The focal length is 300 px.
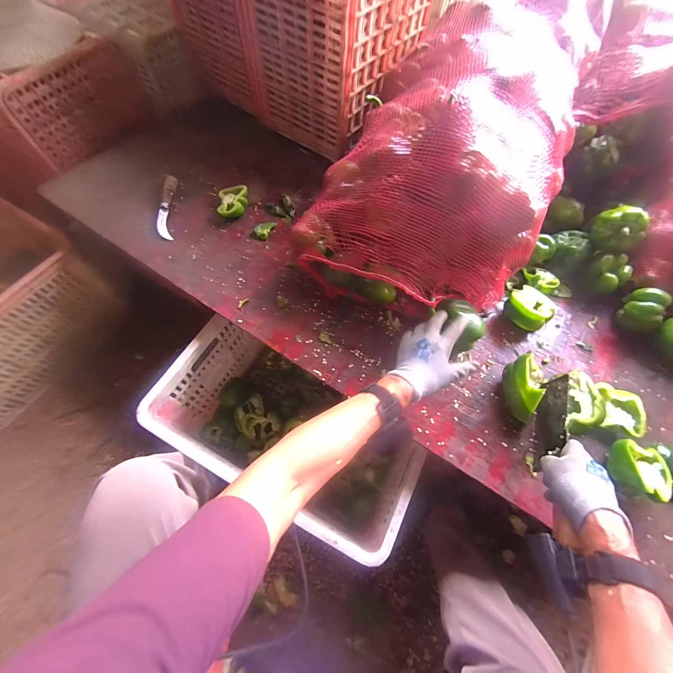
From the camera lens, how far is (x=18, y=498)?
0.850 m

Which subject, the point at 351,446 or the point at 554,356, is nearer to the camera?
the point at 351,446

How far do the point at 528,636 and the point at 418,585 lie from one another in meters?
0.353

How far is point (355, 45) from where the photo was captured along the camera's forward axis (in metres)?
0.618

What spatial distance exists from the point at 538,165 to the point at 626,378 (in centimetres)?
44.0

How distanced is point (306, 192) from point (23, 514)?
3.758 ft

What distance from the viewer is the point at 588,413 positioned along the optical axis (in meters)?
0.491

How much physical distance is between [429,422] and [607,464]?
0.287 m

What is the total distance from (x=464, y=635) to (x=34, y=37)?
159.3 cm

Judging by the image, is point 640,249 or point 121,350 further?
point 121,350

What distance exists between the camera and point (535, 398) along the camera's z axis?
47.9cm

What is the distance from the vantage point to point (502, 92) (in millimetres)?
470

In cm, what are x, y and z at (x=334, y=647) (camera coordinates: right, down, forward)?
(-0.5, 67.3, 65.7)

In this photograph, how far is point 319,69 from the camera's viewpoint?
682mm

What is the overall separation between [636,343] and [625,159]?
0.444 meters

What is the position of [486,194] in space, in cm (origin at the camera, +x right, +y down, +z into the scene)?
(22.5, -21.3, 45.4)

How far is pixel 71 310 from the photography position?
0.979 metres

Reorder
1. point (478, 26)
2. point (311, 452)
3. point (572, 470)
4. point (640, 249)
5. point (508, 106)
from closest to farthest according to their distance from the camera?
1. point (311, 452)
2. point (572, 470)
3. point (508, 106)
4. point (478, 26)
5. point (640, 249)

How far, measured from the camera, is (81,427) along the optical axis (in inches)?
36.34

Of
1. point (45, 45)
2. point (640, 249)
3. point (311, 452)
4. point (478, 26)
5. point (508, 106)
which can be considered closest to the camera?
point (311, 452)

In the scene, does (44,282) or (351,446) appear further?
(44,282)

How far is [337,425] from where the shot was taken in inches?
14.41

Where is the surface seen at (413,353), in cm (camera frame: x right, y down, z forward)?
(11.6, 2.6, 45.8)
